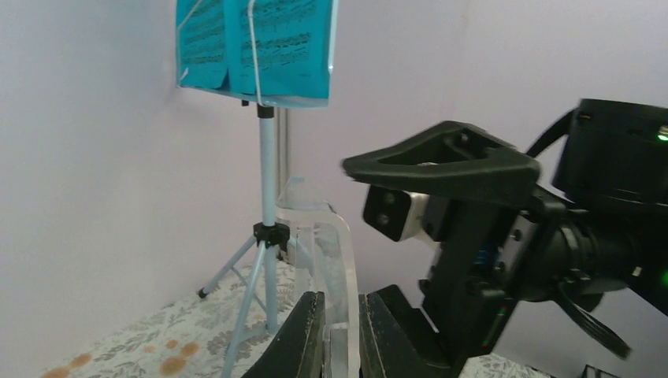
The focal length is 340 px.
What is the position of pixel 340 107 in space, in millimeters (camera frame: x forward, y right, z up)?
(777, 12, 183)

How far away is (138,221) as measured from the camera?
637 millimetres

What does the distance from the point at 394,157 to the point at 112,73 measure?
0.577 meters

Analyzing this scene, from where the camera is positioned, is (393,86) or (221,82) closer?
(221,82)

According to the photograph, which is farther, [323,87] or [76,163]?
[76,163]

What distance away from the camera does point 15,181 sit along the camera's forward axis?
48.1 centimetres

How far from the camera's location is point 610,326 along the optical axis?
574mm

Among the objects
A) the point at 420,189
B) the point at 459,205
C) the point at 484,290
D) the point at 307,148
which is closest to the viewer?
the point at 420,189

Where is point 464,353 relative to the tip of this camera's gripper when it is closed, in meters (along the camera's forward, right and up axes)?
(0.086, 0.067, -0.054)

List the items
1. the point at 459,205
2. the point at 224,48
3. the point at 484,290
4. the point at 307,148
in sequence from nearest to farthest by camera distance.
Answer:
1. the point at 484,290
2. the point at 459,205
3. the point at 224,48
4. the point at 307,148

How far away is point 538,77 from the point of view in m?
0.556

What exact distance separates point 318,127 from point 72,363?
2.138 ft

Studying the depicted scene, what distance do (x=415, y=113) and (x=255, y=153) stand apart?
0.397 metres

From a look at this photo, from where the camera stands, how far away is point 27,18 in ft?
1.493

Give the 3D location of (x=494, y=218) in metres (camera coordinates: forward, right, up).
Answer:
(0.174, 0.081, -0.016)

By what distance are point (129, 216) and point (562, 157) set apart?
2.186ft

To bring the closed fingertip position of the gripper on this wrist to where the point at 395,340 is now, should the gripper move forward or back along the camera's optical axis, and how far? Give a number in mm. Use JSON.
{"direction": "back", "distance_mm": 30}

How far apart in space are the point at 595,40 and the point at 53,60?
2.613ft

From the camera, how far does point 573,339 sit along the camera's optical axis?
2.000 feet

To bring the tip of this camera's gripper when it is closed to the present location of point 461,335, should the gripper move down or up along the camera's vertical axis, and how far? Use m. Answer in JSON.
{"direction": "down", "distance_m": 0.044}

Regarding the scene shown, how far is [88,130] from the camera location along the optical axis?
539 millimetres

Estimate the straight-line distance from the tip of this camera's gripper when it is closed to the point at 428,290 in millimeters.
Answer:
134

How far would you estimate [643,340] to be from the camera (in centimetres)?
55.4

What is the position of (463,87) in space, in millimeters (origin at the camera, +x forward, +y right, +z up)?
(623, 235, 185)

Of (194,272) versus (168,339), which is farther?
(194,272)

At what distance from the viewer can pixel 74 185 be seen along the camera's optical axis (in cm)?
53.9

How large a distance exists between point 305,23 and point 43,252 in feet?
1.763
